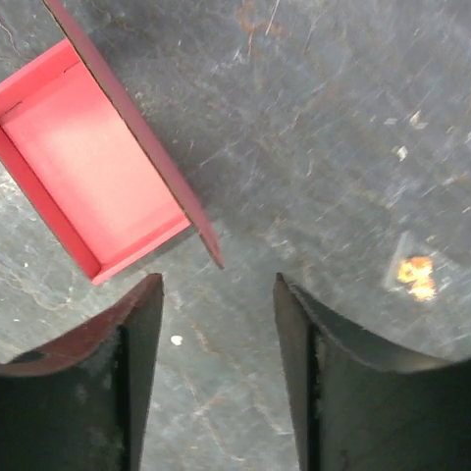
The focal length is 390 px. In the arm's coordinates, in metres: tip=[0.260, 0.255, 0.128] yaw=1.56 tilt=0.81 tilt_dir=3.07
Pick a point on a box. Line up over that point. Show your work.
Box: at (64, 127)
Going straight down, the gripper lands at: (207, 251)
Error right in the picture ≈ -0.092 m
Error up in the picture ≈ 0.083 m
Picture right, in the arm's axes = (cos(yaw), sin(yaw)) = (cos(1.56), sin(1.56)) = (0.011, 1.000)
Picture up, in the arm's axes = (-sin(yaw), cos(yaw)) = (-1.000, 0.011)
Move = error right × picture right + error up × picture up = -0.092 × (0.011, 1.000) + 0.083 × (-1.000, 0.011) = (-0.084, -0.091) m
Goal = tip + move = (0.260, 0.255) + (-0.084, -0.091) = (0.176, 0.164) m
Distance to move = √((-0.084)² + (-0.091)²) = 0.124 m
Already lined up (within 0.02 m)? 0.124 ≥ 0.02, so no
